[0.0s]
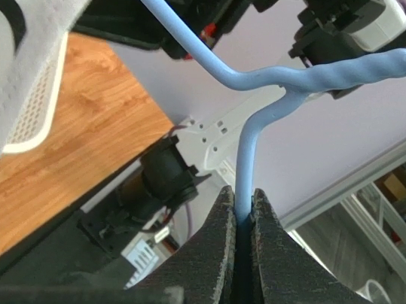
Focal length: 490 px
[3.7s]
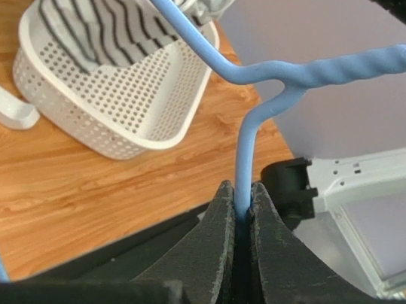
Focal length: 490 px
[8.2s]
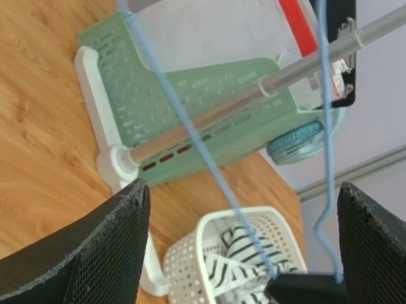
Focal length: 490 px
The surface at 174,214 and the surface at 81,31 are 33 cm apart.
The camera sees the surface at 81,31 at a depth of 79 cm.
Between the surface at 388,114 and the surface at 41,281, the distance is 119 cm.
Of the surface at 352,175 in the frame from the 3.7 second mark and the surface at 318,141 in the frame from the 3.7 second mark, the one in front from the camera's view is the surface at 352,175 in the frame from the 3.7 second mark.
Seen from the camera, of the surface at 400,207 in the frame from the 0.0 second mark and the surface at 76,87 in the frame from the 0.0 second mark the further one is the surface at 400,207 in the frame from the 0.0 second mark.
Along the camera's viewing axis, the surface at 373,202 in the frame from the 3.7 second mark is 92 cm out.
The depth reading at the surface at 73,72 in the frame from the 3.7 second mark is 68 cm.
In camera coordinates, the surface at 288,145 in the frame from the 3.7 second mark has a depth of 101 cm.
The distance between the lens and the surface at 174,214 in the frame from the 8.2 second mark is 79 cm.
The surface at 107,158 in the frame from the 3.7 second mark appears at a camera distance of 66 cm.
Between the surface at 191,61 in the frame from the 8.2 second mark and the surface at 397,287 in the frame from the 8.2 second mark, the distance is 65 cm.
